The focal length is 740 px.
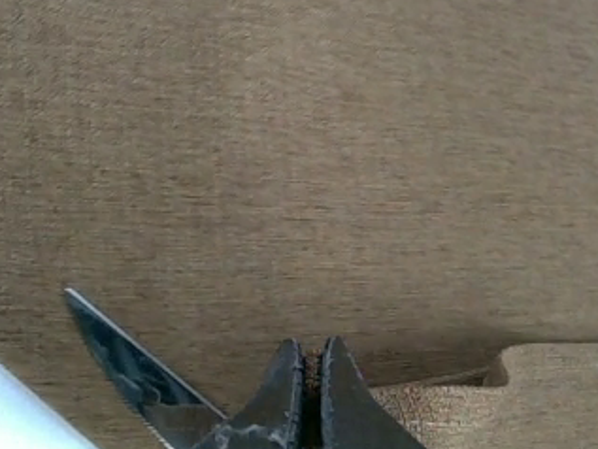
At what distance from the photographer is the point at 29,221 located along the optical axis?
0.602 feet

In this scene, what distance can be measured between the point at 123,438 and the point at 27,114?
8.5 cm

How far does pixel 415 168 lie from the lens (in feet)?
0.801

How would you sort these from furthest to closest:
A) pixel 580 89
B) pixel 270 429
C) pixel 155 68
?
pixel 580 89 → pixel 155 68 → pixel 270 429

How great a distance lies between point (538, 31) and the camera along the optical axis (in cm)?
28.5

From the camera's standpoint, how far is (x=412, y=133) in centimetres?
24.6

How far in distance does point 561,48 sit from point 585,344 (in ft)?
0.378

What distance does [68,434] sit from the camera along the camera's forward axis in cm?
17.8

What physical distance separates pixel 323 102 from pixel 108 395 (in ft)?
0.357

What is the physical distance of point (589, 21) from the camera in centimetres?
30.0

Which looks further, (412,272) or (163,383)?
(412,272)

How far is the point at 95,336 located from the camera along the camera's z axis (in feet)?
0.607

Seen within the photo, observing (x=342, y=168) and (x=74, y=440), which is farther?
(x=342, y=168)

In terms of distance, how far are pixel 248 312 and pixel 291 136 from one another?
0.180 feet

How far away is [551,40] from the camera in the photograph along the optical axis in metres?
0.288

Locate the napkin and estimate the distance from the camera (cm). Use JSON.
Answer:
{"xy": [270, 87], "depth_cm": 22.3}

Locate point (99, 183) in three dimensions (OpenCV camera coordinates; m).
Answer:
(-0.052, -0.010, 0.194)

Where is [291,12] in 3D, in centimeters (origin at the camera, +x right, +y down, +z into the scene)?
(-0.2, -6.5, 23.2)

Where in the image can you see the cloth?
(314, 348)
